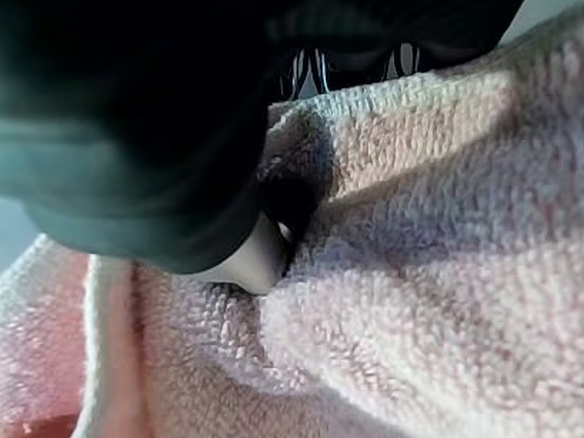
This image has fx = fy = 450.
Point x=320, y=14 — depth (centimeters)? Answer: I'd say 7.4 centimeters.
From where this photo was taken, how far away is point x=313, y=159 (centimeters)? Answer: 9.8 centimeters or so.
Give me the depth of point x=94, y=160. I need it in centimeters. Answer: Point x=94, y=160 sits about 5.8 centimeters away.
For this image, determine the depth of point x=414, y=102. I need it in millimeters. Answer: Estimated at 97 millimeters.
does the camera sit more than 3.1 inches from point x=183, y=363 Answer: Yes
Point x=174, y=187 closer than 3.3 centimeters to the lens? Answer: No
